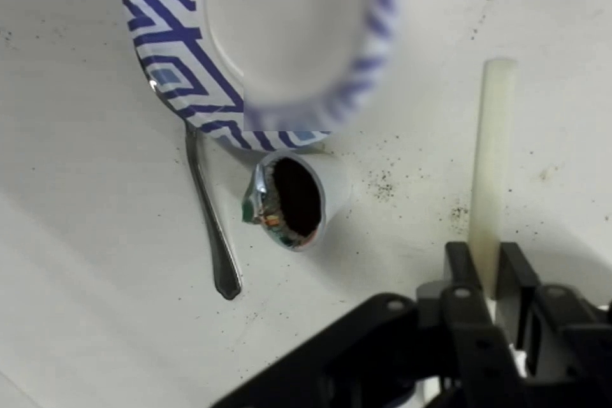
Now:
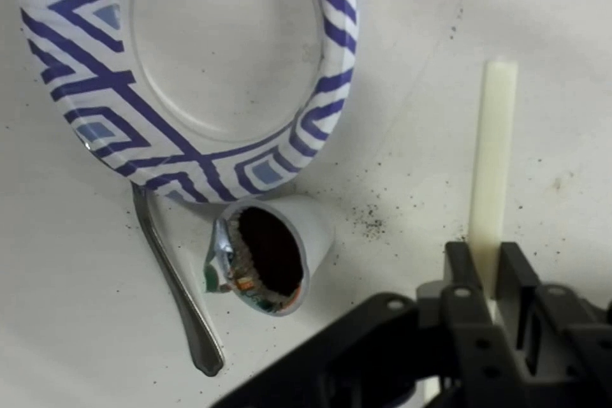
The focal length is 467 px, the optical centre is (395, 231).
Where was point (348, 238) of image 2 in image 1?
[362, 196]
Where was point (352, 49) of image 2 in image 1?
[388, 39]
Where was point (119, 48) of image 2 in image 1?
[192, 7]
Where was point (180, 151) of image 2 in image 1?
[232, 102]
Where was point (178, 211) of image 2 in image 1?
[220, 153]
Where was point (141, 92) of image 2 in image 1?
[206, 47]
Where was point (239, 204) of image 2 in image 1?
[276, 154]
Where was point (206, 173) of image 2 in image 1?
[252, 124]
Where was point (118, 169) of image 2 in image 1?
[180, 111]
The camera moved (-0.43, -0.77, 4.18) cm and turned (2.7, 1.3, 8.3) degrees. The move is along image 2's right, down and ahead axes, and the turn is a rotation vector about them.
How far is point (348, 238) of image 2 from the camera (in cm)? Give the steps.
In image 1: (362, 196)
Lens distortion: small
Without the rotation = (362, 196) rotated by (-2.7, -1.3, -8.3) degrees = (348, 224)
Shift in y = 224 - 238 = -14 px
Pixels from centre = 224 - 231 = -7 px
Depth = (focal length · move down - pixels from centre · move ahead) / shift = (467 · (-0.77) - (-7) · 4.18) / (-14) = (-359.59 - (-29.26)) / (-14) = -330.33 / (-14) = 23.6 cm
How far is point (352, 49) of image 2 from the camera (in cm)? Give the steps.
In image 1: (388, 39)
Lens distortion: small
Without the rotation = (388, 39) rotated by (-2.7, -1.3, -8.3) degrees = (352, 68)
Shift in y = 68 - 49 = 19 px
Pixels from centre = 68 - 231 = -163 px
Depth = (focal length · move down - pixels from centre · move ahead) / shift = (467 · (-0.77) - (-163) · 4.18) / 19 = (-359.59 - (-681.34)) / 19 = 321.75 / 19 = 16.9 cm
